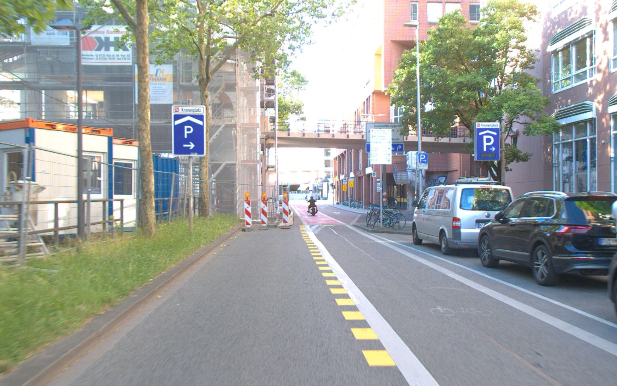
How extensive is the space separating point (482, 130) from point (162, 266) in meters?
16.7

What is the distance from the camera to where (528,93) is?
2417 centimetres

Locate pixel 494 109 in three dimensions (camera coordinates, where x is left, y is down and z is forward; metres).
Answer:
(-8.24, -3.53, 25.15)

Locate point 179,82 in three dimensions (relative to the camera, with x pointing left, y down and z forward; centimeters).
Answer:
(685, -562, 3059)

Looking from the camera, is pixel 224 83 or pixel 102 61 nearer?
pixel 102 61

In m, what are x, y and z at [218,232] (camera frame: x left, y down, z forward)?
(3.09, 1.30, 19.60)

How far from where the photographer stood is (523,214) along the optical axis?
447 inches

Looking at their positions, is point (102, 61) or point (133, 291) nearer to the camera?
point (133, 291)

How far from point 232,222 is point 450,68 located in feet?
42.6

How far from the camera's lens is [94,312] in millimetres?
6700

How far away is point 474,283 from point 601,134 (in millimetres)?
16593

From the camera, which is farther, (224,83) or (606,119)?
(224,83)

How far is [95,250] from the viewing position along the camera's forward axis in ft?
34.0

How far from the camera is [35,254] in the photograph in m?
9.57

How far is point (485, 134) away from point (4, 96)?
2485cm

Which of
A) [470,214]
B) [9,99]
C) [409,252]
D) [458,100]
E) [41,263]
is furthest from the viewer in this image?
[9,99]

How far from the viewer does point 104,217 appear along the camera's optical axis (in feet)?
50.9

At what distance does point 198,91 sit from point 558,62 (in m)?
19.4

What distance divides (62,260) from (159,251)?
233cm

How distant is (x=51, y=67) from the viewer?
33109mm

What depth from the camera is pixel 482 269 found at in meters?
12.4

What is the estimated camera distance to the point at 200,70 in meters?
27.0

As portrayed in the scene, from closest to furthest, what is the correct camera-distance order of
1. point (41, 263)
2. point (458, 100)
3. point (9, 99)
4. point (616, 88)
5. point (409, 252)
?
point (41, 263) → point (409, 252) → point (616, 88) → point (458, 100) → point (9, 99)
